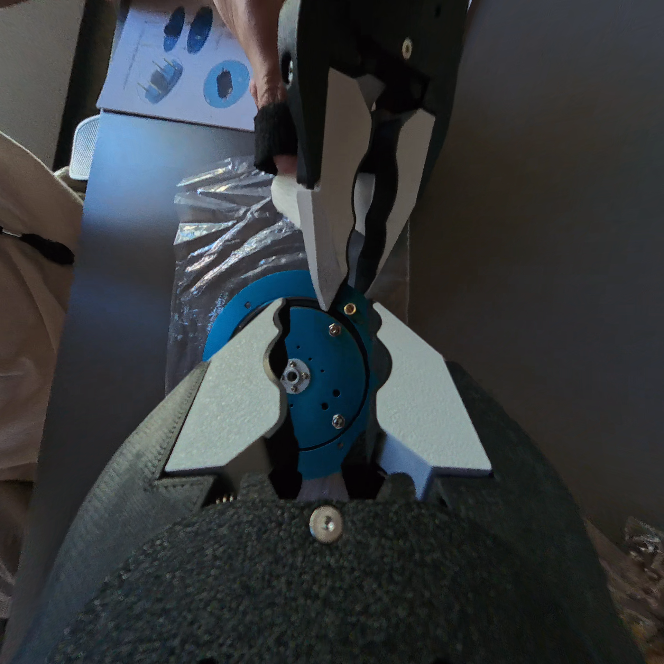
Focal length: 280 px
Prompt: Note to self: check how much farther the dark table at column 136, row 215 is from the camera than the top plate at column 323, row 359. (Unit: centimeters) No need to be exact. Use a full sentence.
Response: Relative to the top plate at column 323, row 359, the dark table at column 136, row 215 is further back by 7 centimeters.

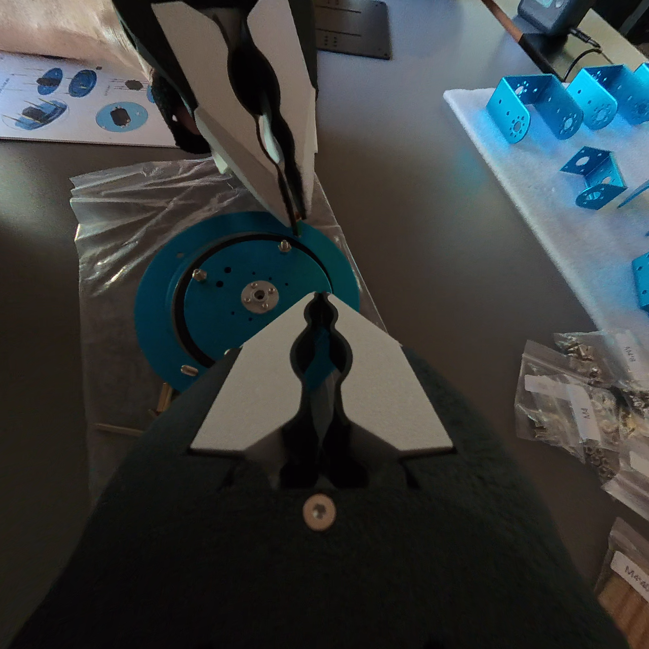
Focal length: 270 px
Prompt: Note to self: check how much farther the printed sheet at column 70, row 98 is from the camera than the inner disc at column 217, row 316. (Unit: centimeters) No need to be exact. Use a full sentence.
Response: Relative to the inner disc at column 217, row 316, the printed sheet at column 70, row 98 is further back by 9 centimeters.

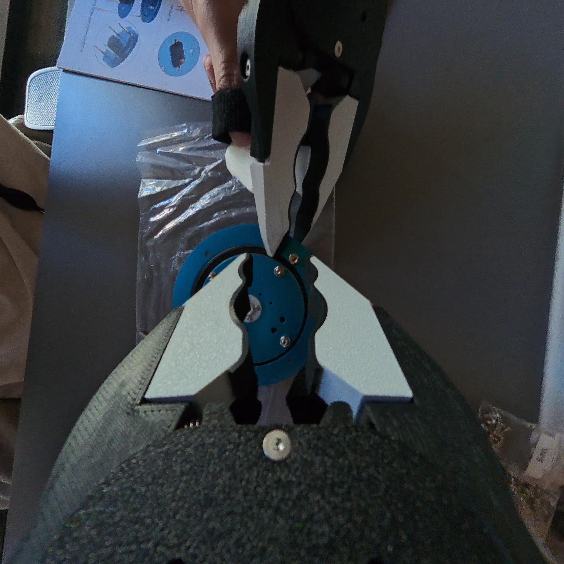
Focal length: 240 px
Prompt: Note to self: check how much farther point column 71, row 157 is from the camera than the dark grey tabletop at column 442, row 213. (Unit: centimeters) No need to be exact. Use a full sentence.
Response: Relative to the dark grey tabletop at column 442, row 213, point column 71, row 157 is further back by 5 centimeters.

